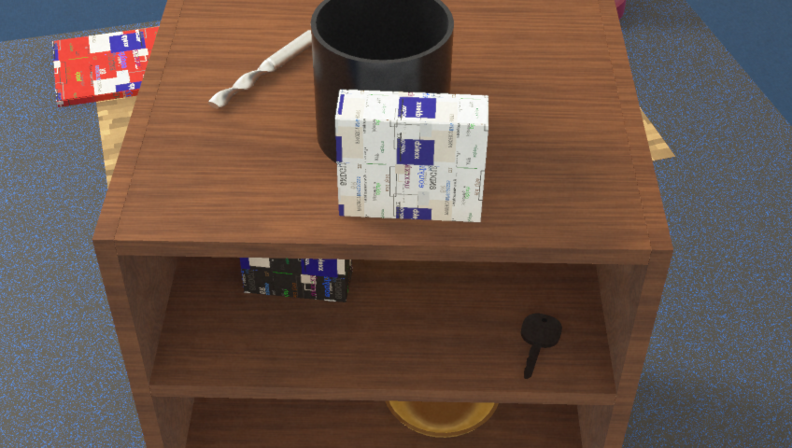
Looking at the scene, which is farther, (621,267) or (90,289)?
(90,289)

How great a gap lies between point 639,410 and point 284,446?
379 millimetres

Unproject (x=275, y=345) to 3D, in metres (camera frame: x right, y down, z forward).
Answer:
(-0.081, 0.082, 0.729)

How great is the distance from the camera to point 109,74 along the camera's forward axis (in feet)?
4.597

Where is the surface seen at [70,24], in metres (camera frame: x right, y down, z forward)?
(-0.894, -0.548, 2.969)

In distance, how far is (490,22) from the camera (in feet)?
2.546

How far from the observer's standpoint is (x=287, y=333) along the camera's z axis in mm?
737

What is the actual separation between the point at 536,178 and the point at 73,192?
753 millimetres

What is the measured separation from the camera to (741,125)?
4.434ft

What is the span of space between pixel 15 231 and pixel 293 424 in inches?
20.49

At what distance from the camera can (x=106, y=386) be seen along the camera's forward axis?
3.442 ft

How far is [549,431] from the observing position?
841mm

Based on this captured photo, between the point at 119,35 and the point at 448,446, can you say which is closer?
the point at 448,446

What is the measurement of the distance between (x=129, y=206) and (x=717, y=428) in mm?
634

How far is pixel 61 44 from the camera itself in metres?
1.449

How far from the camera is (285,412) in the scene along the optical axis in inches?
33.55
